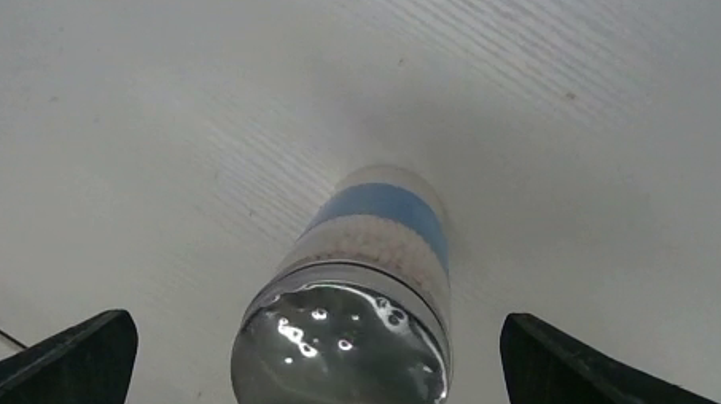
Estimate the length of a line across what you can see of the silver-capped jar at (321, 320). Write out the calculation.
Real size ≈ 5.3 cm
Opposite edges: (242, 323), (447, 317)
Size in the image = √((447 − 242)² + (323 − 317)²) = 205 px
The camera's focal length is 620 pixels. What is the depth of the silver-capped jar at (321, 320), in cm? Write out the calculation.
Depth = focal length × real size / size in the image = 620 × 5.3 / 205 = 16.0 cm
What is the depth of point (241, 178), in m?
0.298
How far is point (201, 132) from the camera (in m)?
0.295
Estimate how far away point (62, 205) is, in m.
0.316
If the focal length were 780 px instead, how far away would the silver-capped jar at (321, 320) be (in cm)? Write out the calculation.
Depth = focal length × real size / size in the image = 780 × 5.3 / 205 = 20.2 cm
